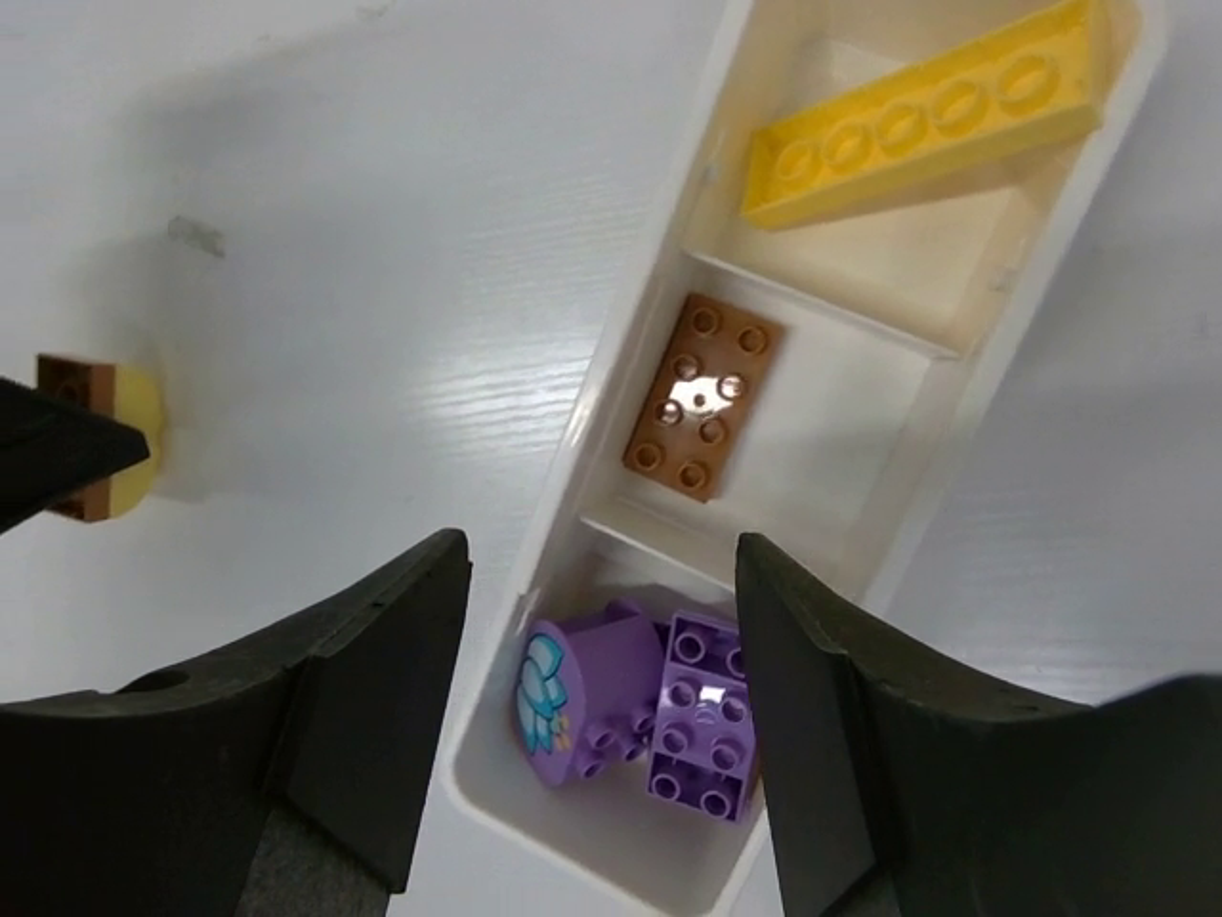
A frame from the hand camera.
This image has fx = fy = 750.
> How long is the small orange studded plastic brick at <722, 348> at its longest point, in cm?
It's about 6.3 cm long.
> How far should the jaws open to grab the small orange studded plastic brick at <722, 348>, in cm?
roughly 3.3 cm
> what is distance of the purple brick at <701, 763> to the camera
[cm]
That's 23.0 cm.
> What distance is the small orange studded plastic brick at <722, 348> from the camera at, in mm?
Approximately 246 mm.
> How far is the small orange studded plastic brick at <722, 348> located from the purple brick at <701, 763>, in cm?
Roughly 13.1 cm.
